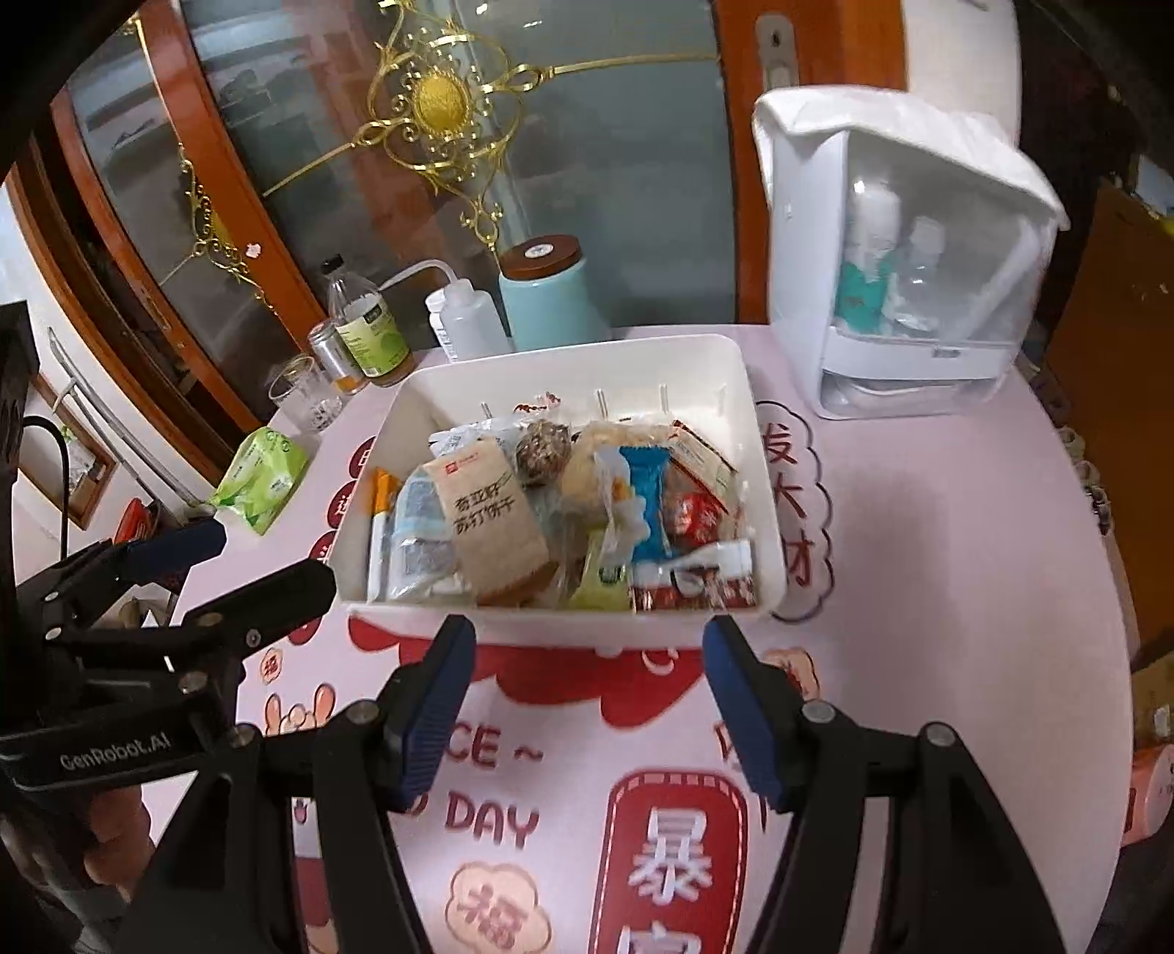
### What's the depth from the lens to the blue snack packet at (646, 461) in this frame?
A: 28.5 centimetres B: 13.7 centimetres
A

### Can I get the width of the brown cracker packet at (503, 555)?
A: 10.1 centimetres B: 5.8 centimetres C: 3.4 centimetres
B

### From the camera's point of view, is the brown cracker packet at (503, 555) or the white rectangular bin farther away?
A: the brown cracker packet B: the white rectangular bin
B

